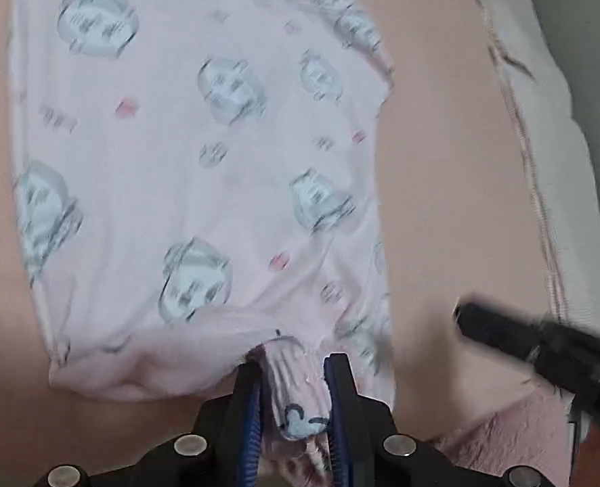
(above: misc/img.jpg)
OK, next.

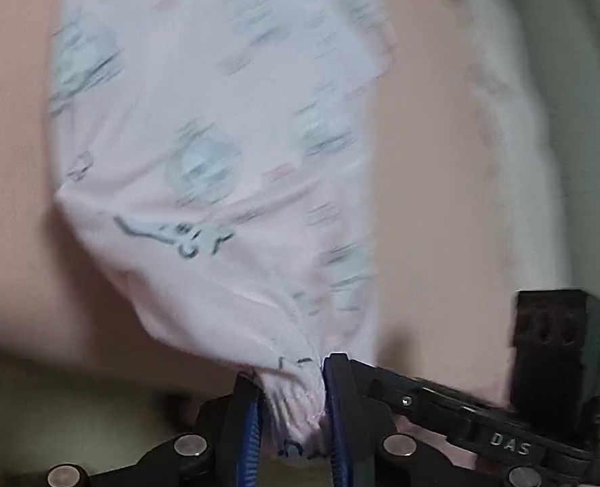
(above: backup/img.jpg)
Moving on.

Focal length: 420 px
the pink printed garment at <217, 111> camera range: 0.19 m.
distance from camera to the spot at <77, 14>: 0.14 m.
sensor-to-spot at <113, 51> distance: 0.15 m.
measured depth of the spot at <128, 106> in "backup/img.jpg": 0.16 m.
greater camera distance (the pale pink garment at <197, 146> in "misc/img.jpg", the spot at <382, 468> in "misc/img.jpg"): The pale pink garment at <197, 146> in "misc/img.jpg".
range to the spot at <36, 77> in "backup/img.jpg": 0.13 m.
